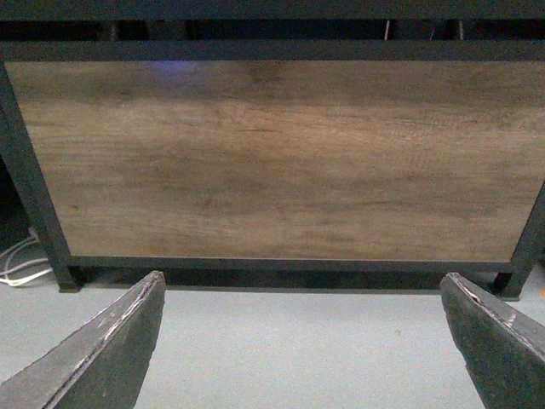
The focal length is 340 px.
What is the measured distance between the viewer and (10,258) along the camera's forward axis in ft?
2.93

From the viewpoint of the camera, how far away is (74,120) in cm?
56.5

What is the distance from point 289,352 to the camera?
67.5 cm

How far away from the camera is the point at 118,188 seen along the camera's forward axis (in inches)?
24.90

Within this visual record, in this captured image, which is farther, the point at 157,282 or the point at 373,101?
the point at 373,101

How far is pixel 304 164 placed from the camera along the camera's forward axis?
0.60 m

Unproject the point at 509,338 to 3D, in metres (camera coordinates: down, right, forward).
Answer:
(0.028, 0.052, 0.074)

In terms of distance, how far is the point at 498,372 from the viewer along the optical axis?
0.08 metres

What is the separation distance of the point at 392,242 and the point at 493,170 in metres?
0.22

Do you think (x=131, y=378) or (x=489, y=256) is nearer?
(x=131, y=378)

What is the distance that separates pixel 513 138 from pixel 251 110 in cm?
44.0

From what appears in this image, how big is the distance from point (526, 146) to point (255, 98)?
0.46m

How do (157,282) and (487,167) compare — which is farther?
(487,167)

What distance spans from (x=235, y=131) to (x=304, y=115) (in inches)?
4.62

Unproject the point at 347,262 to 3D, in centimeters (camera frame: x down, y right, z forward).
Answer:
(11.3, 15.8, 72.3)

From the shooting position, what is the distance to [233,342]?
688mm

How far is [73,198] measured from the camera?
64.8 cm

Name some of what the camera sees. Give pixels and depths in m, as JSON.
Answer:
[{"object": "wood panel", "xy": [272, 163], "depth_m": 0.597}]
